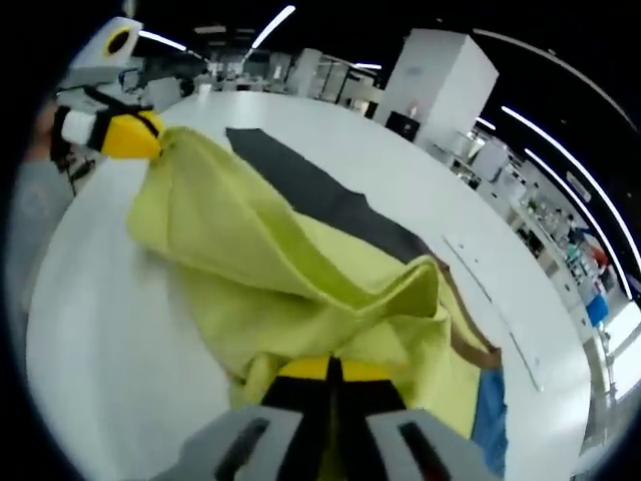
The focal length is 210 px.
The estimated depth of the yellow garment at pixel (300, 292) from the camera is 11.0 cm.
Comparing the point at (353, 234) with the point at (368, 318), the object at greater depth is the point at (353, 234).
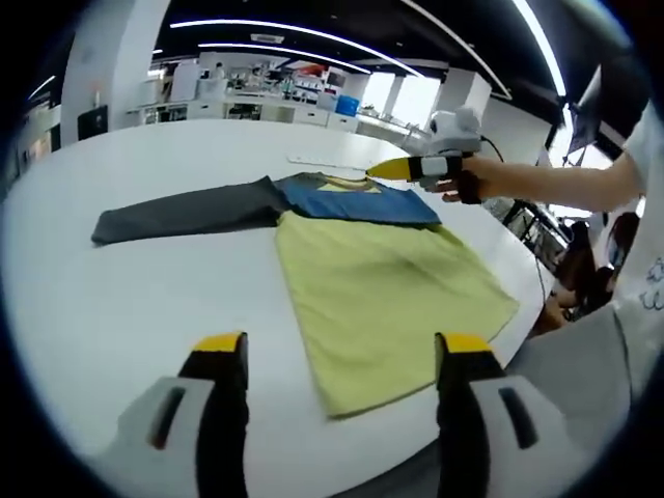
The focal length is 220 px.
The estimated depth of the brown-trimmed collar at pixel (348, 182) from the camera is 49.4 cm.
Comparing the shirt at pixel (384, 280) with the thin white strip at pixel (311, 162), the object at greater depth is the thin white strip.
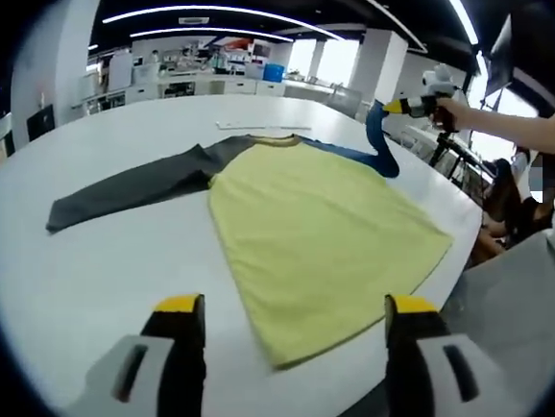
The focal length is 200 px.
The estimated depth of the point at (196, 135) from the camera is 44.3 cm.
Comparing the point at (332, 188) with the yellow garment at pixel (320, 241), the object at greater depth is the point at (332, 188).
